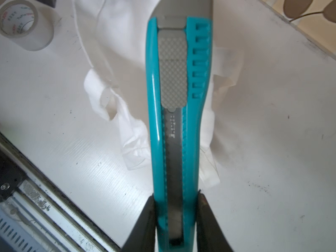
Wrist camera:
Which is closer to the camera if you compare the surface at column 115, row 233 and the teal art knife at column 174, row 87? the teal art knife at column 174, row 87
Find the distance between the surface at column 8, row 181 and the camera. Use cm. around 33.2 cm
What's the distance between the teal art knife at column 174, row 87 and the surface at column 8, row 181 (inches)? around 18.3 in
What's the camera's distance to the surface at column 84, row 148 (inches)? around 13.8 in
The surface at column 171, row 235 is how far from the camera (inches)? around 3.5 in
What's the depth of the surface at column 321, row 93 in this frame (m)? around 0.372 m
